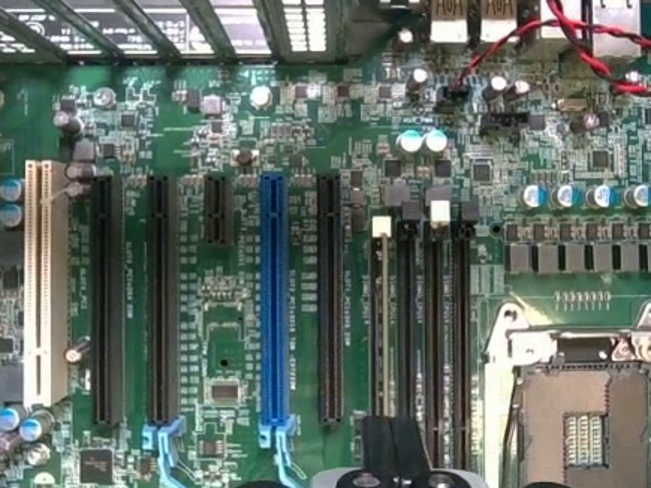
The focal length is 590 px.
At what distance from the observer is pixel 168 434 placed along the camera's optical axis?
21.2 cm

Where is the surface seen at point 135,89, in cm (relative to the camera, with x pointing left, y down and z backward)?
(7.2, -5.9, -22.2)

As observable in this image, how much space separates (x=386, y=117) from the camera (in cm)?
22.1

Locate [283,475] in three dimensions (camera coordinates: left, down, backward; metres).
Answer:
(0.015, 0.084, -0.219)

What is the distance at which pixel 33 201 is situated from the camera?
208mm

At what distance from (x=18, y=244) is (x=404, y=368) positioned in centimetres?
15.0

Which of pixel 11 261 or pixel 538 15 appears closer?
pixel 538 15

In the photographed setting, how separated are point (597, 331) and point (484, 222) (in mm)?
59

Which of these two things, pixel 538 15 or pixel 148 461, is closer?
pixel 538 15

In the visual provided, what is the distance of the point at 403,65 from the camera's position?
0.220 meters

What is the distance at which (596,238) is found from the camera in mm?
220

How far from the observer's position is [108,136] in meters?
0.222

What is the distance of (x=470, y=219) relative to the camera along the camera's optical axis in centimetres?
20.7

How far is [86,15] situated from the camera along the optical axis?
22.3 centimetres

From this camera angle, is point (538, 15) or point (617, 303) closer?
point (538, 15)

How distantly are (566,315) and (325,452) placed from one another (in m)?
0.105

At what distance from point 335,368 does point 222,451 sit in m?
0.052

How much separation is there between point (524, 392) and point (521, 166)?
0.085 m

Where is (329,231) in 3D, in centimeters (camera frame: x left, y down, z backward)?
(-0.2, -0.5, -22.0)

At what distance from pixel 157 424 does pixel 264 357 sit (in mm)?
45

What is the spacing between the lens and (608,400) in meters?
0.220
